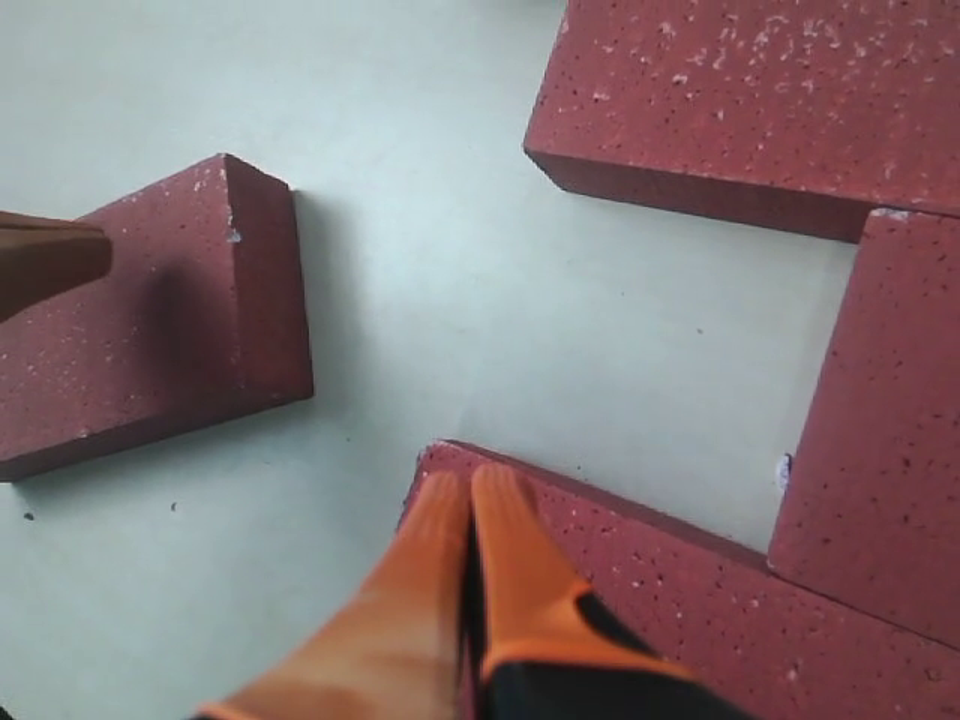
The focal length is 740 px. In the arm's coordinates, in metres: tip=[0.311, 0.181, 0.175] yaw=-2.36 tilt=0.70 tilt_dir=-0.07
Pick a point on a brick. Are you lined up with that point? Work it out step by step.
Brick: pixel (188, 341)
Spot straight below the gripper: (706, 481)
Gap right in the image ≈ -0.217 m
Gap up in the image ≈ 0.056 m
Image right, in the arm's axes = (cos(yaw), sin(yaw)) = (cos(-2.36), sin(-2.36)) = (-0.710, -0.704)
Image up, in the arm's axes = (-sin(yaw), cos(yaw)) = (0.704, -0.710)
Move = gap right × image right + gap up × image up = -0.217 × (-0.710, -0.704) + 0.056 × (0.704, -0.710) = (0.193, 0.113) m
Goal = tip + move = (0.311, 0.181) + (0.193, 0.113) = (0.504, 0.294) m
Length of the move = √(0.193² + 0.113²) = 0.224 m
Lined up (within 0.02 m)? 0.224 ≥ 0.02, so no
